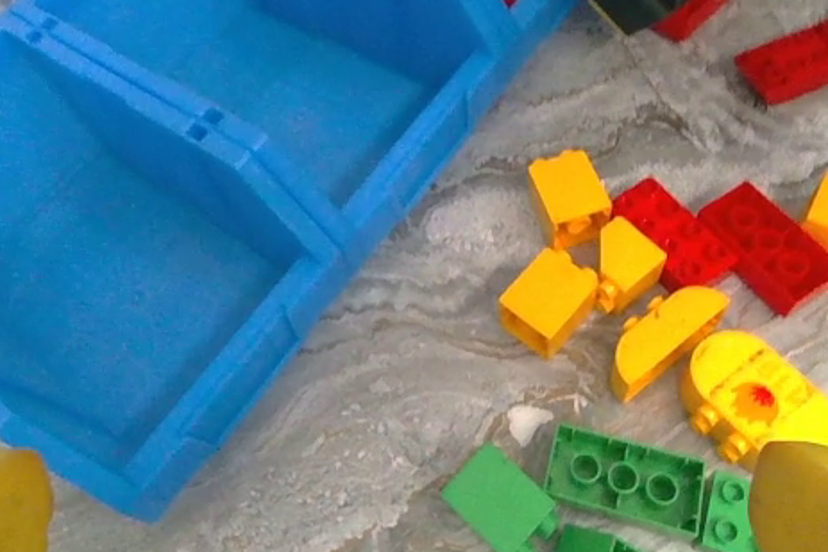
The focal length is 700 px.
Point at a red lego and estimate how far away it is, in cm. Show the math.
Position in the image: (784, 265)
Edge pixels: (718, 198), (814, 294)
Size in the image = √((814 - 718)² + (294 - 198)²) = 136 px
True size ≈ 6.4 cm
Depth = focal length × true size / size in the image = 700 × 6.4 / 136 = 32.9 cm
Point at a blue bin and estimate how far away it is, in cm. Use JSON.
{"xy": [113, 213], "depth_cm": 44.6}
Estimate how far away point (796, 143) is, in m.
0.391
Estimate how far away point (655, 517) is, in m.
0.300
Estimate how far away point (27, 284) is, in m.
0.429
